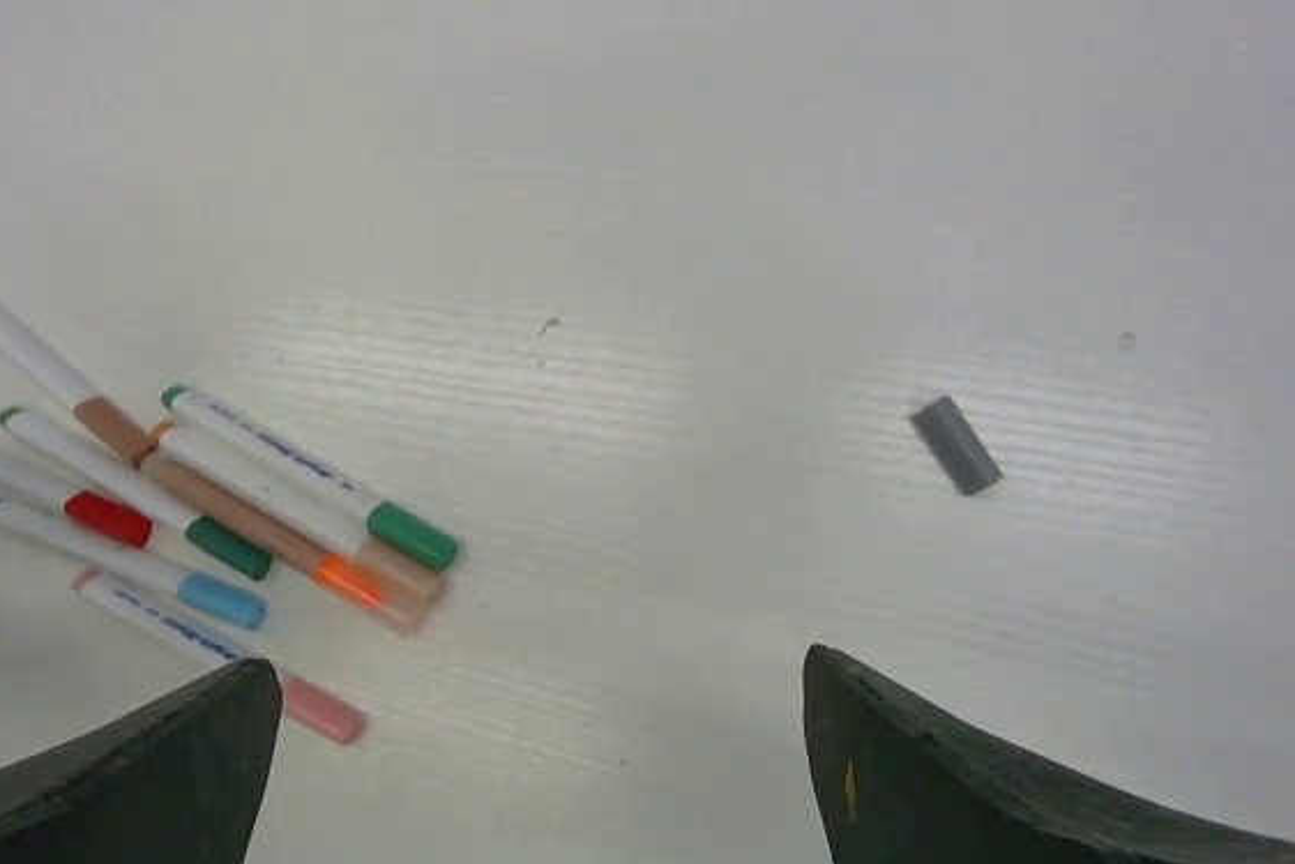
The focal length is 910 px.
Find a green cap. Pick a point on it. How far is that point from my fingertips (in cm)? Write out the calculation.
Where the fingertips would meet: pixel (536, 677), depth ≈ 14.9 cm
Green cap: pixel (397, 528), depth ≈ 30.9 cm
Forward = object depth - fingertip depth = 30.9 - 14.9 = 16.0 cm
Right of the fingertips ≈ -5.3 cm
Down from the fingertips ≈ -3.0 cm
Total distance = √(forward² + right² + down²) = √(16.0² + (-5.3)² + (-3.0)²) = 17.1 cm
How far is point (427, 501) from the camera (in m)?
0.32
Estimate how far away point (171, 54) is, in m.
0.33
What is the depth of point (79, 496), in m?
0.34
